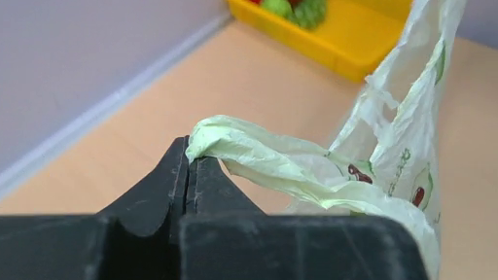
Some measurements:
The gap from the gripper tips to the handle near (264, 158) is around 0.031 metres.
